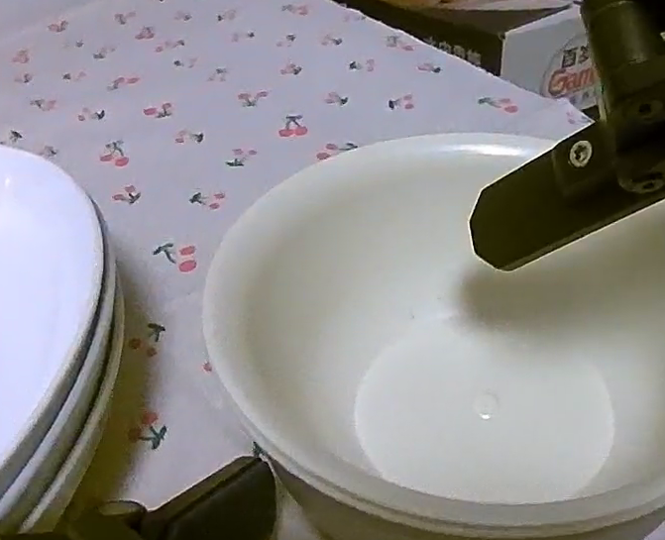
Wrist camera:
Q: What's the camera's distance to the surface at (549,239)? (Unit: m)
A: The depth of the surface at (549,239) is 0.137 metres.
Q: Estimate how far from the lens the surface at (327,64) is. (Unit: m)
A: The surface at (327,64) is at a depth of 0.348 metres.
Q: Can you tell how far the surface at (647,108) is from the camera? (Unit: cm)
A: The depth of the surface at (647,108) is 9.5 centimetres.
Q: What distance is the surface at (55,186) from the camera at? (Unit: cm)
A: The depth of the surface at (55,186) is 19.5 centimetres.
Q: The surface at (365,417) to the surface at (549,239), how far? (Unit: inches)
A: The straight-line distance between the surface at (365,417) and the surface at (549,239) is 2.4 inches.
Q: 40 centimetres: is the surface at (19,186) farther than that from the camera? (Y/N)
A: N.
